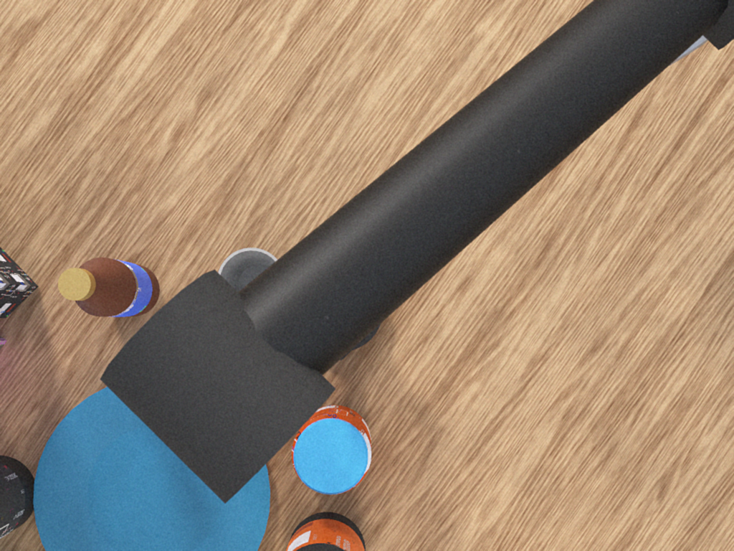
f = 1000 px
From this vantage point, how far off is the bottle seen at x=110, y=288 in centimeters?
97 cm
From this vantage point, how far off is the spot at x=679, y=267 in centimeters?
114 cm
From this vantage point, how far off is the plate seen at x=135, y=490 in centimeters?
113 cm
